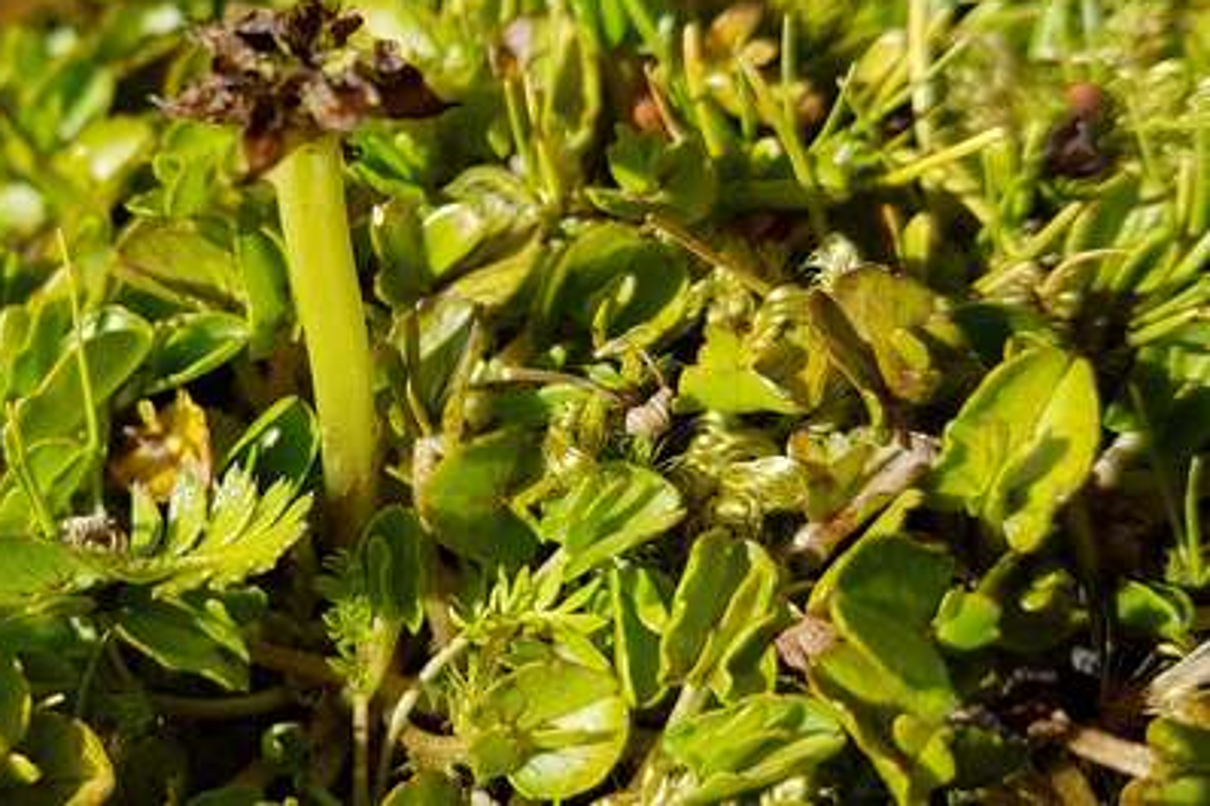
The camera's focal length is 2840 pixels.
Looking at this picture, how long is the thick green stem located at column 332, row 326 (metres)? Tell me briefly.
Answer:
Best guess, 0.02 metres.
